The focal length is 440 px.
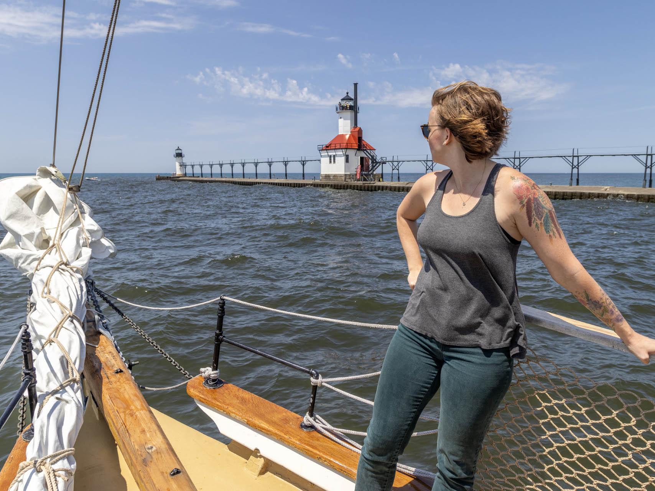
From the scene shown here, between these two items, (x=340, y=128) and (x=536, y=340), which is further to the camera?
(x=340, y=128)

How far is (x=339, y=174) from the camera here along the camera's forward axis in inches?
1878

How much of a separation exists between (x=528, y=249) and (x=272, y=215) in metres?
13.7

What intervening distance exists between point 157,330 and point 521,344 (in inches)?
285

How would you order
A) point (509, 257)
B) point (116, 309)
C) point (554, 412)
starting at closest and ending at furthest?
point (509, 257), point (116, 309), point (554, 412)

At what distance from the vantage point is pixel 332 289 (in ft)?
33.6

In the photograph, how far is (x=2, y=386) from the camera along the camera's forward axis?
20.5 ft

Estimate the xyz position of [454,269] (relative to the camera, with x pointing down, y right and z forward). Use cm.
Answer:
(10, 52, 177)

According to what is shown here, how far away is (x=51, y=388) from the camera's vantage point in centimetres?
246

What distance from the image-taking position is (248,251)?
14238mm

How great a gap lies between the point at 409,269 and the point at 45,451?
200 cm

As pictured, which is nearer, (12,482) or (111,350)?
(12,482)

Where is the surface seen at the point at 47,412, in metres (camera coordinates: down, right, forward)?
(0.86, -1.44, 2.31)

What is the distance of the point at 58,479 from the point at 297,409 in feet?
12.2

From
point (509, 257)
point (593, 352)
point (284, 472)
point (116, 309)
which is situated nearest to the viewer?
point (509, 257)

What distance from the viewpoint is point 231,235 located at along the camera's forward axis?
17529 mm

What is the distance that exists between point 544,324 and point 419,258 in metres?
0.69

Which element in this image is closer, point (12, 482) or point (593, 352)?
point (12, 482)

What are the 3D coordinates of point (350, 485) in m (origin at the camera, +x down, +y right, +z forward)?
(1.38, 0.13, 2.51)

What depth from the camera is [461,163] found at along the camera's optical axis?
70.3 inches

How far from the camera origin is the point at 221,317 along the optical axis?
3156 millimetres

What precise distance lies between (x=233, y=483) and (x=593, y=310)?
2436mm

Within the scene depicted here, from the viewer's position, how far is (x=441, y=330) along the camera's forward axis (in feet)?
5.89
